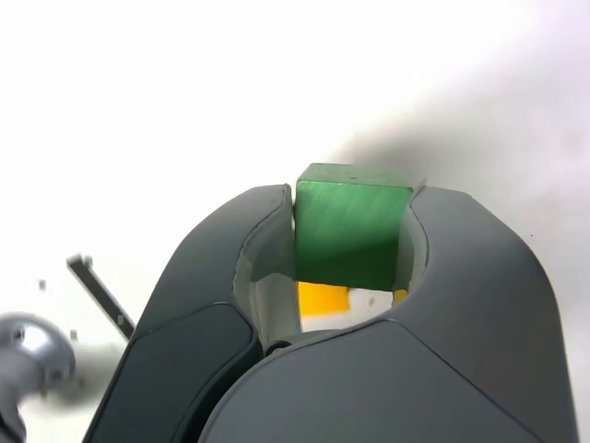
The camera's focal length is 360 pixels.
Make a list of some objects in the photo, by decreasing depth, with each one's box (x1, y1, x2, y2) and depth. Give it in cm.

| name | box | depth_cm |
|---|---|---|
| gray metal object | [0, 314, 76, 443] | 38.8 |
| black bar | [66, 255, 135, 339] | 36.7 |

